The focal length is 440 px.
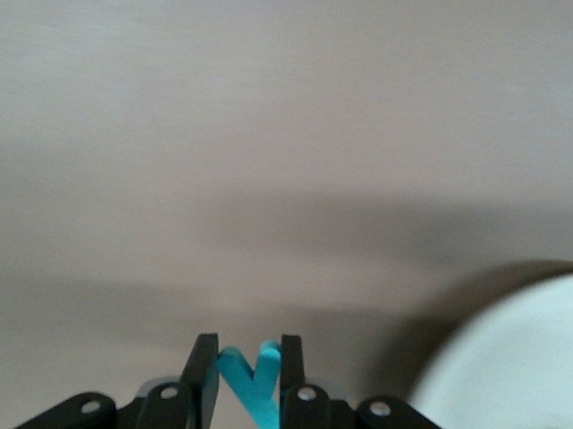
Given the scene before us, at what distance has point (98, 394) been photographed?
0.113 metres

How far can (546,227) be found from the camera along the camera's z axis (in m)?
0.223

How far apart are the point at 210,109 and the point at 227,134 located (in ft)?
0.049

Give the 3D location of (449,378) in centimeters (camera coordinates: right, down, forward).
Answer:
(8.2, 8.2, 22.0)

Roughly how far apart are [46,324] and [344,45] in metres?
0.214

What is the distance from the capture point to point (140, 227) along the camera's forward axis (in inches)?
8.80

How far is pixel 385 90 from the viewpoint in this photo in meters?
0.211

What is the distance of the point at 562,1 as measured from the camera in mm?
203

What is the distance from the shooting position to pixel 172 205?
8.71 inches

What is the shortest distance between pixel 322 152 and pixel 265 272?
69 mm

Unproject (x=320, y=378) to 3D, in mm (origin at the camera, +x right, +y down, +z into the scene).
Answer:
(18, 89, 237)

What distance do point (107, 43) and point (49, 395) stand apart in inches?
7.63

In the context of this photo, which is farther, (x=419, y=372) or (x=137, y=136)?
(x=419, y=372)

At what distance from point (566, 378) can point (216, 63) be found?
0.244m

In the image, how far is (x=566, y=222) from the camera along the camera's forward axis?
0.729ft

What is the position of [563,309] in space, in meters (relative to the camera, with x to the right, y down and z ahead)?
(0.140, 0.048, 0.222)

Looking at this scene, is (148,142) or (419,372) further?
(419,372)

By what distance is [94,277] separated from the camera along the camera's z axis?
0.228 meters

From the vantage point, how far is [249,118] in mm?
213

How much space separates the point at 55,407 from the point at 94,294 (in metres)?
0.129
